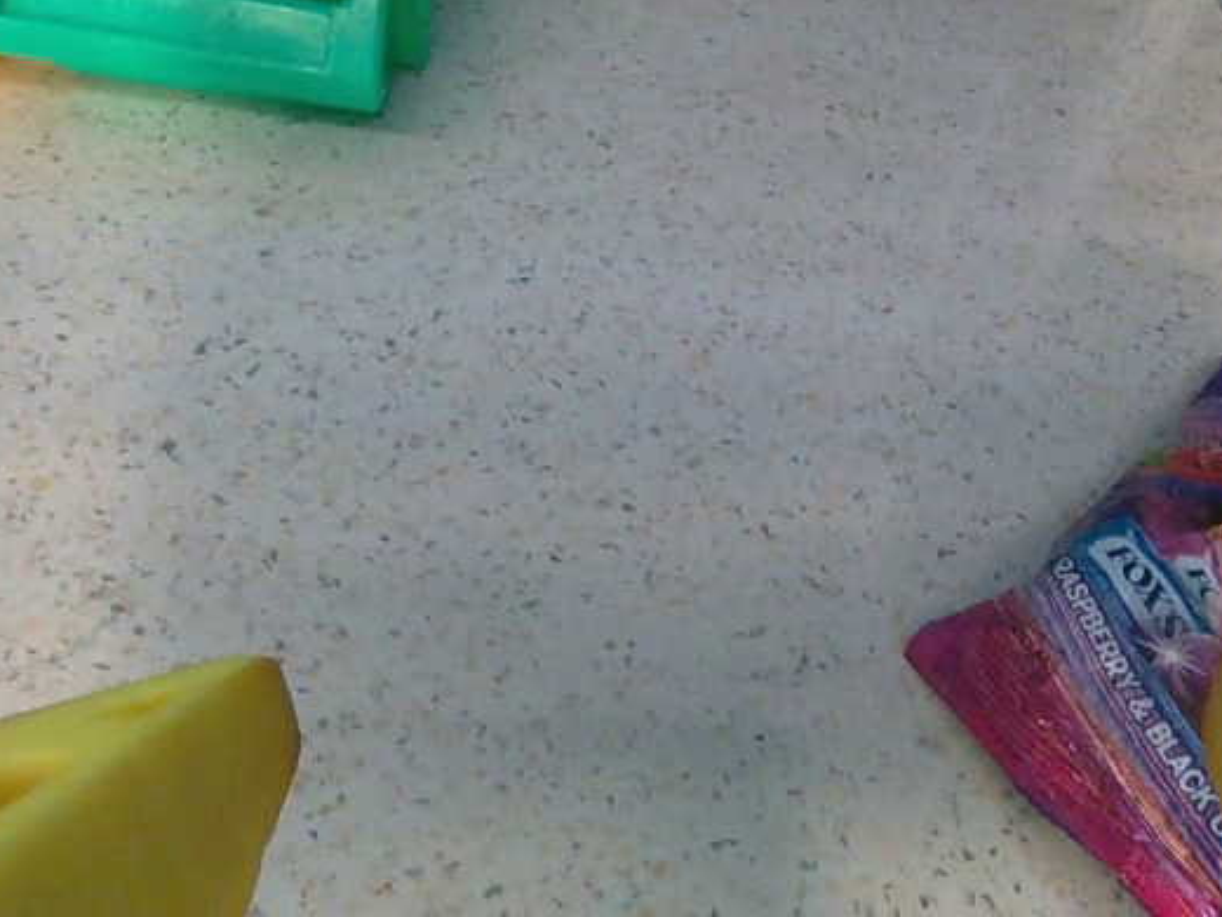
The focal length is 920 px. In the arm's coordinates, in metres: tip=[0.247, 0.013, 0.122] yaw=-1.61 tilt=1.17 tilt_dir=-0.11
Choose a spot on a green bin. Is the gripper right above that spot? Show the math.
Green bin: pixel (240, 24)
Spot straight below the gripper: (659, 911)
Gap right in the image ≈ -0.138 m
Gap up in the image ≈ 0.215 m
Image right, in the arm's axes = (cos(yaw), sin(yaw)) = (cos(-1.61), sin(-1.61)) = (-0.039, -0.999)
Image up, in the arm's axes = (-sin(yaw), cos(yaw)) = (0.999, -0.039)
Move = gap right · image right + gap up · image up = -0.138 · (-0.039, -0.999) + 0.215 · (0.999, -0.039) = (0.220, 0.129) m
New position = tip + move = (0.247, 0.013) + (0.220, 0.129) = (0.467, 0.142) m
Distance to move = √(0.220² + 0.129²) = 0.255 m
Lined up (within 0.02 m)? 0.255 ≥ 0.02, so no
